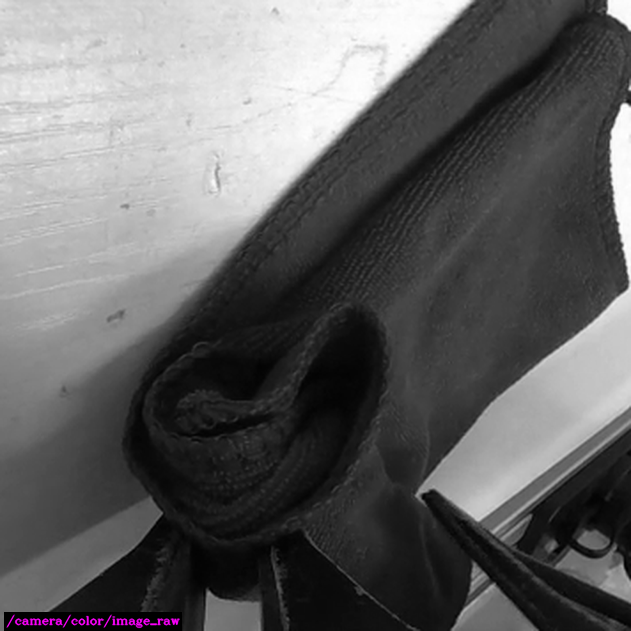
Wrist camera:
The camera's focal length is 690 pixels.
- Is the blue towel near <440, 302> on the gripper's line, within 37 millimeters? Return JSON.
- {"answer": false}
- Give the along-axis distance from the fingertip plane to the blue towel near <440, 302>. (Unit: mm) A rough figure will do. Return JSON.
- {"answer_mm": 53}
